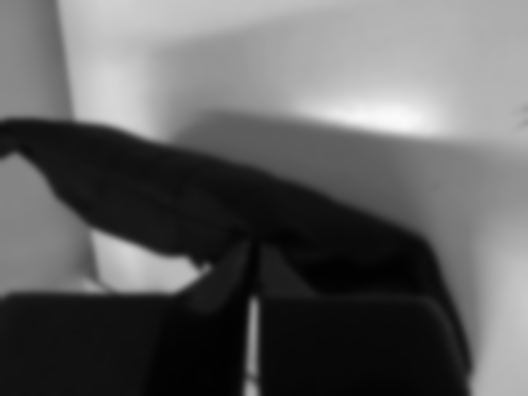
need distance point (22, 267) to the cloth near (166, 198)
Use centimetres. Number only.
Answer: 76.4
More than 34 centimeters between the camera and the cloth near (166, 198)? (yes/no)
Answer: no
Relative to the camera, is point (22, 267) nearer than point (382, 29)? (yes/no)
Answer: no
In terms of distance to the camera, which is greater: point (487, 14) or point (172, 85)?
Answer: point (172, 85)
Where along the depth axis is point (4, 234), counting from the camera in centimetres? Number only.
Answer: 70.4
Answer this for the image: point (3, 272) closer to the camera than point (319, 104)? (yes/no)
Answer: no
